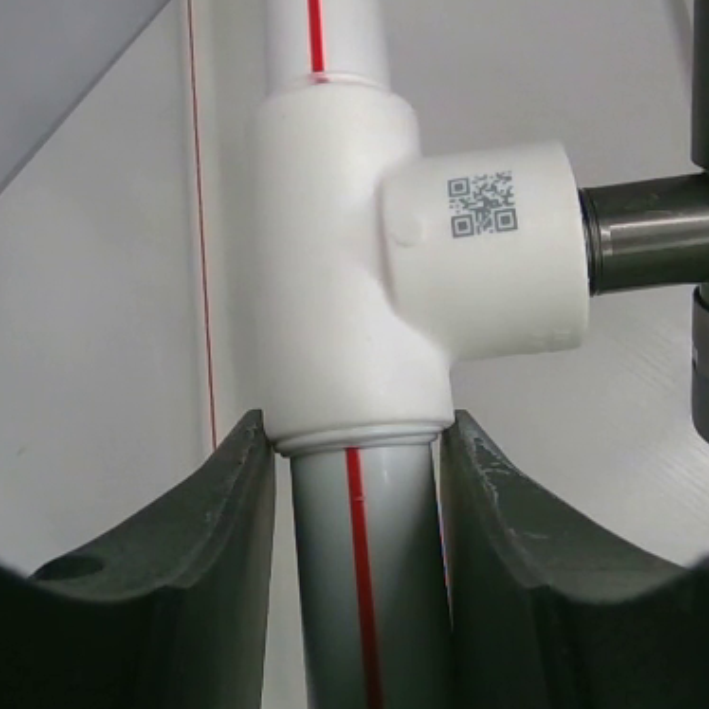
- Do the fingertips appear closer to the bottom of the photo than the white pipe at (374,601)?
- No.
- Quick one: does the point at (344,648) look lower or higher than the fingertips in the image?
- Lower.
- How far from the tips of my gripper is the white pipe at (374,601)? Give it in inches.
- Approximately 1.5in.
